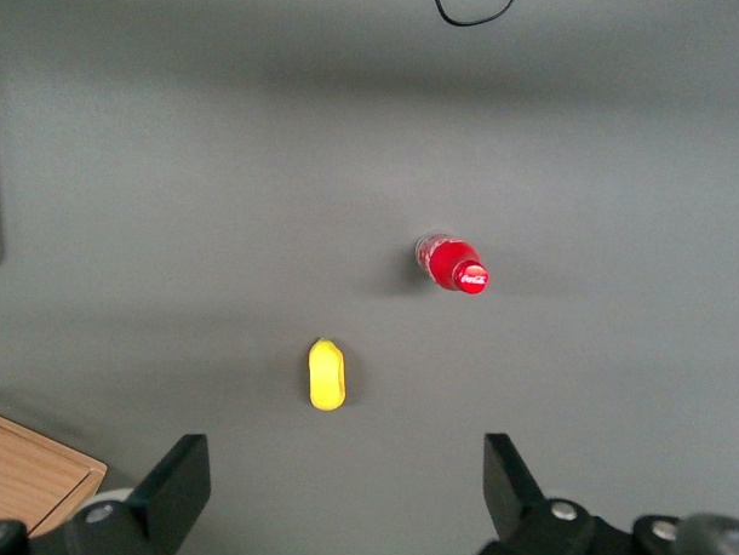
For this image, determine the depth of pixel (268, 204). No need to be exact.
Answer:
approximately 58 centimetres
Tell me the distance from the camera to pixel (118, 211). No need to be exact.
Answer:
approximately 57 centimetres
how far away is pixel (368, 468) from the camera in this shot
No need to be exact.
Answer:
approximately 65 centimetres
What is the distance between the camera and pixel (428, 339)? No need to be exact.
Answer:
approximately 62 centimetres
